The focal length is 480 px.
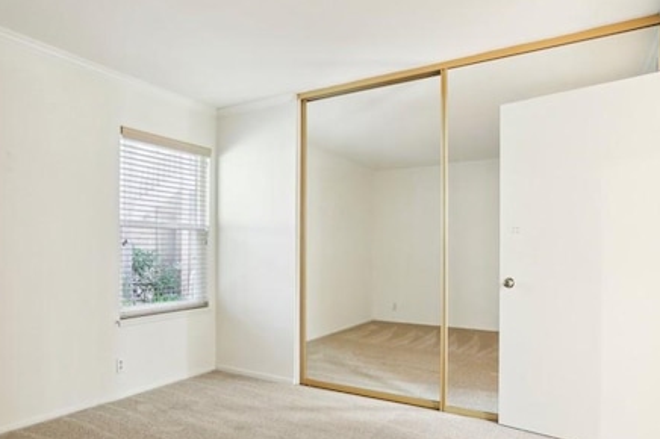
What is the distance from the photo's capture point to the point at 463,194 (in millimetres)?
7165

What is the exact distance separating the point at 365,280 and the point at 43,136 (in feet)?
17.2

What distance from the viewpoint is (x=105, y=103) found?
344 centimetres

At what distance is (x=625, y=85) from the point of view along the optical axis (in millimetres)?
2940

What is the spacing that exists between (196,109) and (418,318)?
460 centimetres

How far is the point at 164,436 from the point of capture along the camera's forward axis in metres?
2.70

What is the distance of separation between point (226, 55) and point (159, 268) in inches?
70.3

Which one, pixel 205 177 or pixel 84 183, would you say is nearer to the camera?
pixel 84 183

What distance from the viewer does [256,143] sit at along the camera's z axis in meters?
4.32

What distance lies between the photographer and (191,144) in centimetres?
417

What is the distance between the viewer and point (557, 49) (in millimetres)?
3463

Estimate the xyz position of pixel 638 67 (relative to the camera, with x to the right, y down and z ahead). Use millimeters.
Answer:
(2176, -1069, 3819)

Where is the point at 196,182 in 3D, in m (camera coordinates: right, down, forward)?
(-1.22, -0.33, 4.26)

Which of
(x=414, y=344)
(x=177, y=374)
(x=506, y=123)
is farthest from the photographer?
(x=414, y=344)

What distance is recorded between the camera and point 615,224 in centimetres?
291

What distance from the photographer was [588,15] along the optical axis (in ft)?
9.78

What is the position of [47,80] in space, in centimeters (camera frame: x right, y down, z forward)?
(-187, -92, 305)

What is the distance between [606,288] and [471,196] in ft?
14.1

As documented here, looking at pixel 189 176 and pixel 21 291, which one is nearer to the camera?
pixel 21 291

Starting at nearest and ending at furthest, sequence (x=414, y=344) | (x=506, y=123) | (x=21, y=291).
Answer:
1. (x=21, y=291)
2. (x=506, y=123)
3. (x=414, y=344)

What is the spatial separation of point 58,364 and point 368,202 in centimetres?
532

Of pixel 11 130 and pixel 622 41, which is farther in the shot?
pixel 622 41

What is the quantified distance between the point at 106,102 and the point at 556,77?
11.2 feet
